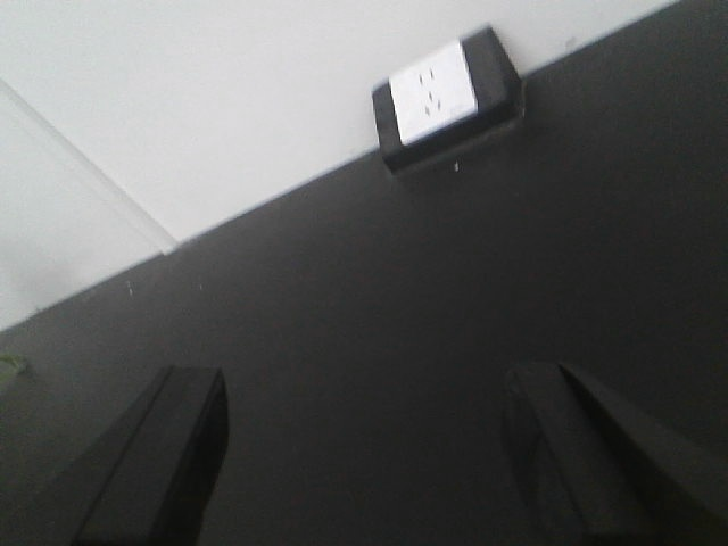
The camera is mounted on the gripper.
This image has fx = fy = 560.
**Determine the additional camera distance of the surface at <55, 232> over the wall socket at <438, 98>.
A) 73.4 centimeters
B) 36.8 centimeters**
B)

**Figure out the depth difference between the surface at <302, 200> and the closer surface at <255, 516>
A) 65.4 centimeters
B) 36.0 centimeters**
B)

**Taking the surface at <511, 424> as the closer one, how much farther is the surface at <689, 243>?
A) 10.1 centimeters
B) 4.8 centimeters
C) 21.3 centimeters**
C)

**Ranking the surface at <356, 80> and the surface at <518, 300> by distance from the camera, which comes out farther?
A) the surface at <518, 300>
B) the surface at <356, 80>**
B)

